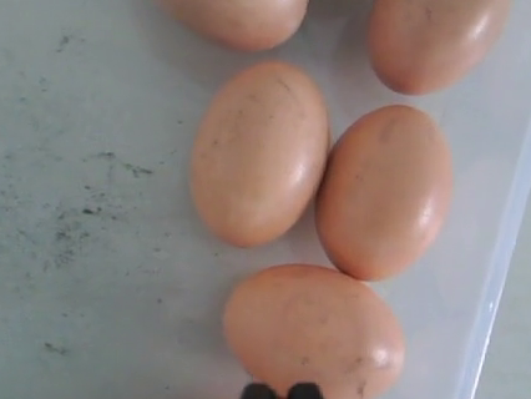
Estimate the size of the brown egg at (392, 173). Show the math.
Real span ≈ 5.6 cm
Edges: (358, 278), (413, 109)
Span in the image = √((413 − 358)² + (278 − 109)²) = 178 px
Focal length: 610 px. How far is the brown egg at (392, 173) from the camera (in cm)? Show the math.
Depth = focal length × real span ÷ span in the image = 610 × 5.6 ÷ 178 = 19.2 cm
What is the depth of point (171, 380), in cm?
20.7
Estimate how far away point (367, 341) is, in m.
0.18
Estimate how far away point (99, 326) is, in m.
0.20
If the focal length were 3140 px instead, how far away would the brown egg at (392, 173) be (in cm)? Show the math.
Depth = focal length × real span ÷ span in the image = 3140 × 5.6 ÷ 178 = 98.8 cm
